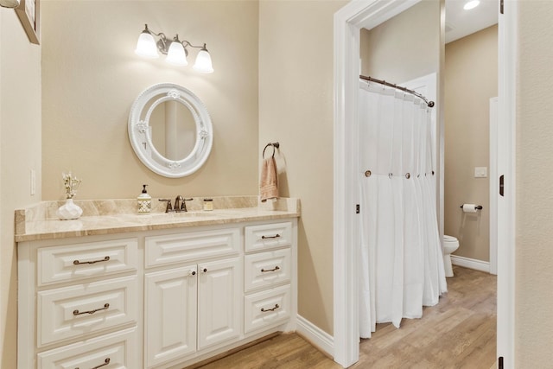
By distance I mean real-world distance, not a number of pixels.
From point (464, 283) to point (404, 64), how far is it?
2.50 metres

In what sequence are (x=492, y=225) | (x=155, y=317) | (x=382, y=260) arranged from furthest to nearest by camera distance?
(x=492, y=225) → (x=382, y=260) → (x=155, y=317)

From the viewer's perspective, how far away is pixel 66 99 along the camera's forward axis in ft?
5.89

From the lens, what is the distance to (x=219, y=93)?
7.84ft

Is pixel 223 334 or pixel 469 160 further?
pixel 469 160

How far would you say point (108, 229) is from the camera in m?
1.36

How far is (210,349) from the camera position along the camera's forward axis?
1707mm

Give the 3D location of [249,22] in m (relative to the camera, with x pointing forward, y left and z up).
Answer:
(2.54, 0.25, 1.48)

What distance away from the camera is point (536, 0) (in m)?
0.91

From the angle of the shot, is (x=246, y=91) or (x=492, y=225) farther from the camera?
(x=492, y=225)

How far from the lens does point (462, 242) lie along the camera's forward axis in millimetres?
3553

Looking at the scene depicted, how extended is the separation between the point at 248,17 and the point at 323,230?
2.03 meters

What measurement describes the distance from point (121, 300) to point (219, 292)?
0.54 m

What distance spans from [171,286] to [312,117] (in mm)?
1397

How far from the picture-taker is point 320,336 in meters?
1.87

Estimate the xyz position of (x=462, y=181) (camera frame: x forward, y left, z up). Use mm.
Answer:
(3562, -2388, 33)

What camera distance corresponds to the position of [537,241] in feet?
2.99

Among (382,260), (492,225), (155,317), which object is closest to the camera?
(155,317)

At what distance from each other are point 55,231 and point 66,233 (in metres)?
0.05

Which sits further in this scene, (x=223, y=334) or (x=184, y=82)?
(x=184, y=82)

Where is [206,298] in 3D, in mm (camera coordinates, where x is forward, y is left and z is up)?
(1679, 420, -689)

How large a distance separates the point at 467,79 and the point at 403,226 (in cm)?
247

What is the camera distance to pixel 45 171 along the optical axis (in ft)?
5.65
